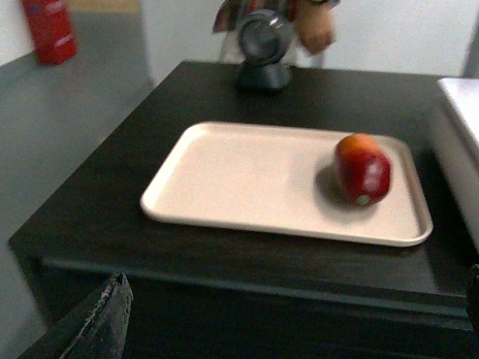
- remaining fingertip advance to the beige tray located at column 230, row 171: 38.1cm
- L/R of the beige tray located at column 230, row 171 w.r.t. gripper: left
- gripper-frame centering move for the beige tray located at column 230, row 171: left by 4.4cm and down by 17.2cm
